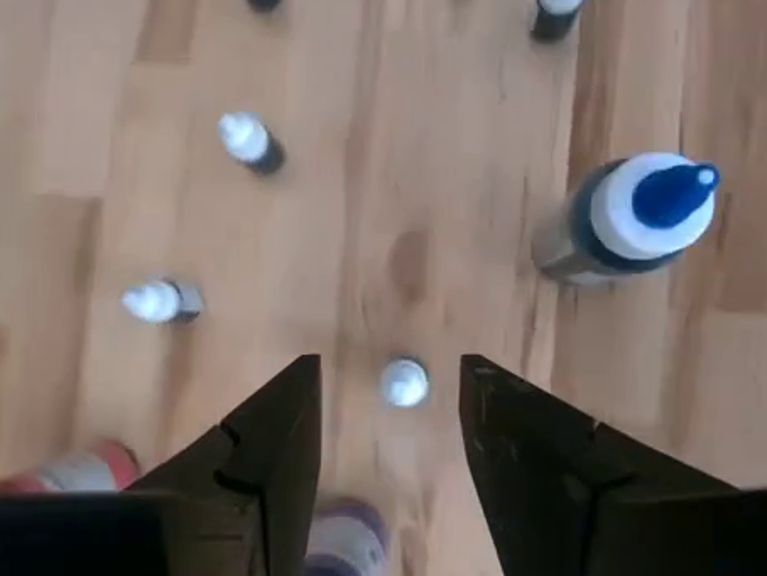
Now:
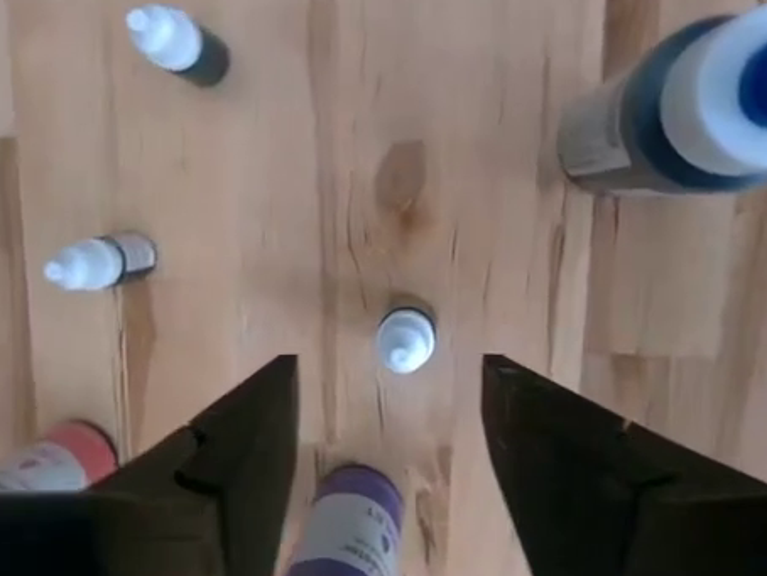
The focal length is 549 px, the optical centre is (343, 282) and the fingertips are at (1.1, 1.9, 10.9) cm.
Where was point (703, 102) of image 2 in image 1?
[613, 209]
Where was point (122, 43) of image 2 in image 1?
[207, 137]
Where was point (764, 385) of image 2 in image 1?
[694, 451]
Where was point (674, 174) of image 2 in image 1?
[600, 257]
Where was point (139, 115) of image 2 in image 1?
[206, 192]
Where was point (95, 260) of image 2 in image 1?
[163, 297]
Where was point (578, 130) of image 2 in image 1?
[546, 233]
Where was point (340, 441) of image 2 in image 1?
[340, 475]
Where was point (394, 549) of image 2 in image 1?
[380, 570]
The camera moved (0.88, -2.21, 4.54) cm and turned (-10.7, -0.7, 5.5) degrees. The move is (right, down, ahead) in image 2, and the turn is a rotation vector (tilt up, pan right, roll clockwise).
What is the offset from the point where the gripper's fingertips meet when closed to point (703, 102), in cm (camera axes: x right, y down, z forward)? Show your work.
Same point in image 1: (613, 209)
Lens distortion: small
With the camera's turn undone = (613, 209) rotated by (10.7, 0.7, -5.5) degrees = (621, 72)
Shift in x = 621 - 703 = -82 px
Pixels from centre = 621 - 343 = 278 px
Depth = (focal length * move right - pixels from centre * move ahead) / shift = (549 * 0.88 - 278 * 4.54) / (-82) = (483.12 - 1262.12) / (-82) = -779 / (-82) = 9.5 cm
Right of the camera = (x - centre x) * depth / focal length = (703 - 343) * 9.5 / 549 = 6.2 cm
Down from the camera = (y - centre y) * depth / focal length = (102 - 282) * 9.5 / 549 = -3.1 cm
Offset = (right, down, depth) - fingertips = (6.2, -3.1, 9.5) - (1.1, 1.9, 10.9) = (5.1, -5.0, -1.4) cm
Between the fingers? no
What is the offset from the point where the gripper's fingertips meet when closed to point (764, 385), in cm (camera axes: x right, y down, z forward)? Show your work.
Same point in image 1: (694, 451)
Lens distortion: small
With the camera's turn undone = (694, 451) rotated by (10.7, 0.7, -5.5) degrees = (701, 311)
Shift in y = 311 - 385 = -74 px
Pixels from centre = 311 - 282 = 29 px
Depth = (focal length * move down - pixels from centre * move ahead) / shift = (549 * (-2.21) - 29 * 4.54) / (-74) = (-1213.29 - 131.66) / (-74) = -1344.95 / (-74) = 18.2 cm
Right of the camera ≈ 14.2 cm
Down from the camera ≈ 3.5 cm
Offset = (right, down, depth) - fingertips = (14.2, 3.5, 18.2) - (1.1, 1.9, 10.9) = (13.1, 1.6, 7.3) cm
Between the fingers? no
